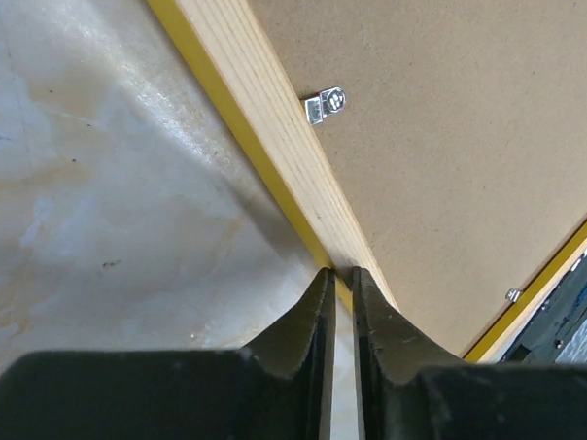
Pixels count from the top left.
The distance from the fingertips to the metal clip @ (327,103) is 6.1 cm.
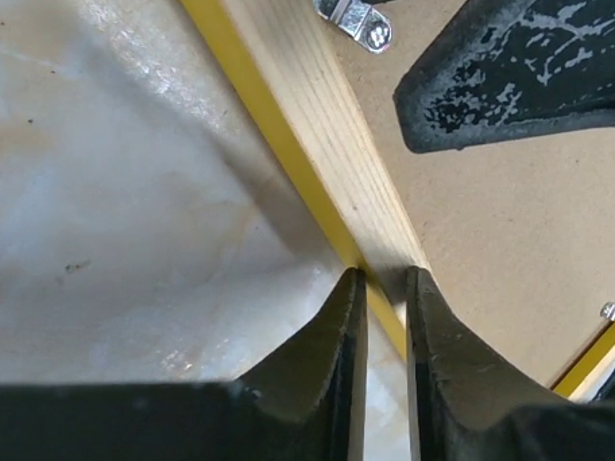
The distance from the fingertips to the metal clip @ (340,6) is 6.9 cm.
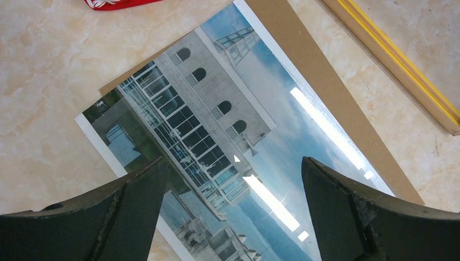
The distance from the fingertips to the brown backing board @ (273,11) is 29.1 cm.
